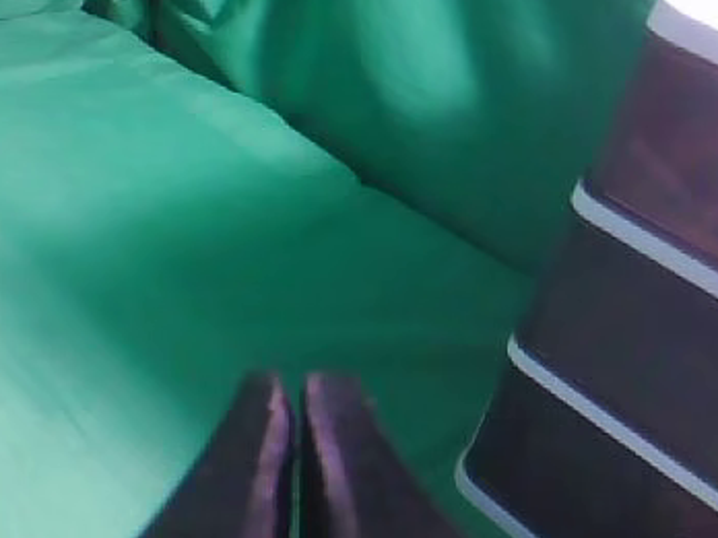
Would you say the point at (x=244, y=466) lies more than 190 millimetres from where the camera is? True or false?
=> false
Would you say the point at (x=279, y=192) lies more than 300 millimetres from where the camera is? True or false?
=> true
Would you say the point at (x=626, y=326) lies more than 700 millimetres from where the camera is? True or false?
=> false
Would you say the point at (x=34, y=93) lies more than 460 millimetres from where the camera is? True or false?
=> true
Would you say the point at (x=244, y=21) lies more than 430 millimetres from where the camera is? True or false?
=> true
